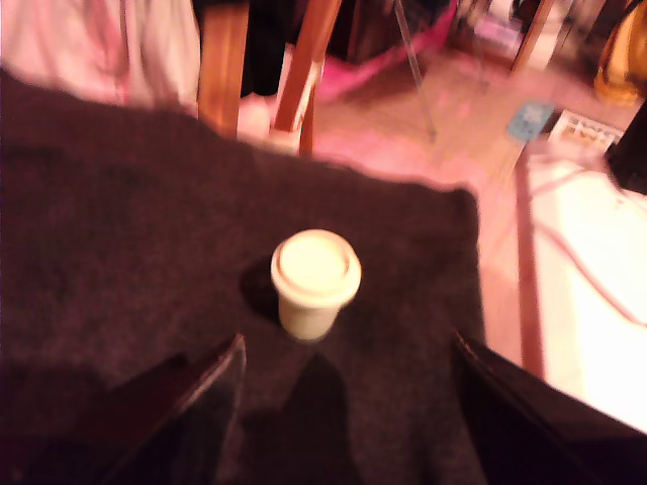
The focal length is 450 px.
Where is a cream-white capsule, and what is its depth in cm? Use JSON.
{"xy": [314, 282], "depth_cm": 17.4}
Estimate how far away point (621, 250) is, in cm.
25.9
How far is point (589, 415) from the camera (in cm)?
7.2
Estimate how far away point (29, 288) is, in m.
0.194
